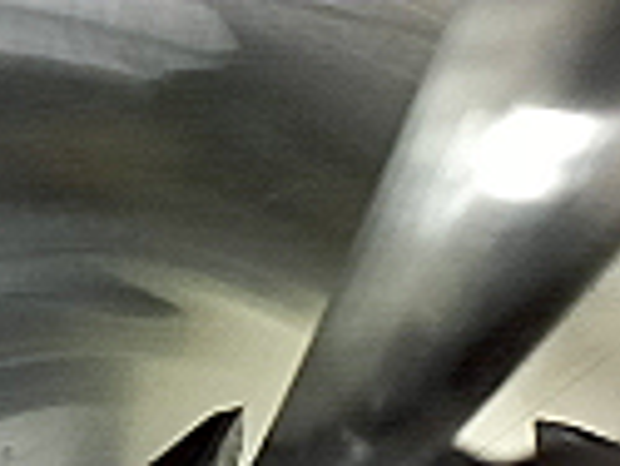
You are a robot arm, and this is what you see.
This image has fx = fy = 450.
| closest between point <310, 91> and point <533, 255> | Point <533, 255>. |
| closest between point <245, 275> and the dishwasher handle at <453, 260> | The dishwasher handle at <453, 260>. |
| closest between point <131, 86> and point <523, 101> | Point <523, 101>. |
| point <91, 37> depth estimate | 0.120 m. |
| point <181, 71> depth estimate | 0.131 m. |
